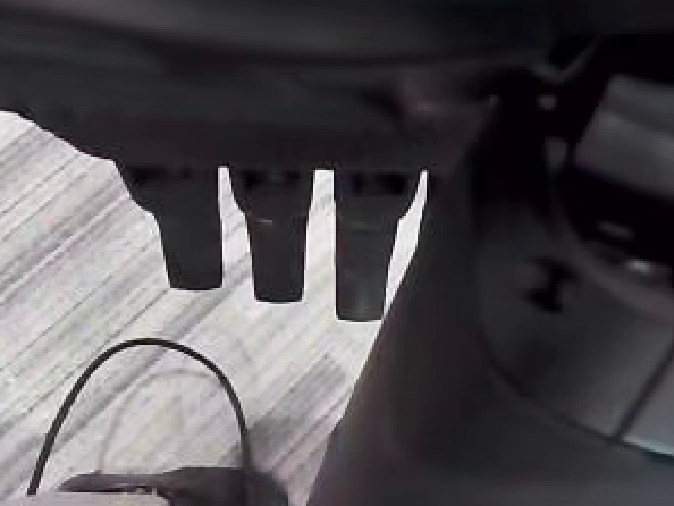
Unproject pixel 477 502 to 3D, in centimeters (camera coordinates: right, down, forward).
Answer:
(1.6, 2.7, 7.2)

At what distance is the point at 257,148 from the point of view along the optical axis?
0.255 ft

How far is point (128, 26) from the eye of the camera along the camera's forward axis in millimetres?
57

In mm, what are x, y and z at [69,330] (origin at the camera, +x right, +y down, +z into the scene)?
(-225, 66, 578)

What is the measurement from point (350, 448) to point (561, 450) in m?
0.033

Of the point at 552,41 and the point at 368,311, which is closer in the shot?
the point at 552,41

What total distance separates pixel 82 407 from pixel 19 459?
0.066m

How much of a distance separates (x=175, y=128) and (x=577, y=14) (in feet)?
0.132

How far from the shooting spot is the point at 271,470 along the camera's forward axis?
585 mm

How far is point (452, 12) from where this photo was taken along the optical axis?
0.055 meters

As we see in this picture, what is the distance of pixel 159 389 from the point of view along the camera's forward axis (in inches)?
22.70

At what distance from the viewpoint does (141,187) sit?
0.109 metres

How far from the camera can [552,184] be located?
6.2cm

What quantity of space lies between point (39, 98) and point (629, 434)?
66mm

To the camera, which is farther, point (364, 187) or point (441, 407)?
point (364, 187)

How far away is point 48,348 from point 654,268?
22.94 inches

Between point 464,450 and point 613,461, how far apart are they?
0.049 feet

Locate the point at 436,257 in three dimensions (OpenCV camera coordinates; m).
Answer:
(0.011, 0.001, 0.074)

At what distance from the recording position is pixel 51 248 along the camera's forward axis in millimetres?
589

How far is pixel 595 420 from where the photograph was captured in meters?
0.065

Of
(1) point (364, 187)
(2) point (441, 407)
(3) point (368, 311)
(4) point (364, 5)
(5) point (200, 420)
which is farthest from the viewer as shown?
(5) point (200, 420)

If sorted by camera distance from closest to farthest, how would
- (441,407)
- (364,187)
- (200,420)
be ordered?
(441,407)
(364,187)
(200,420)
